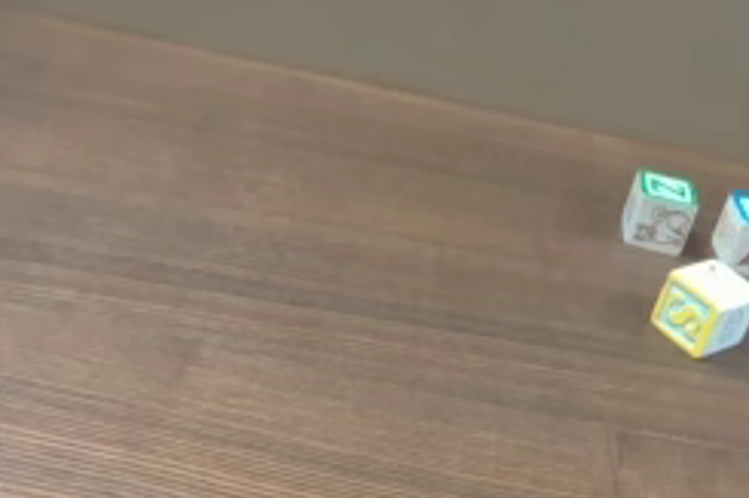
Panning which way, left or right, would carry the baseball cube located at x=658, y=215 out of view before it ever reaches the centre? Left.
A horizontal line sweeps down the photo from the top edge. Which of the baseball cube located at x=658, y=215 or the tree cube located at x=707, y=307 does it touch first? The baseball cube.
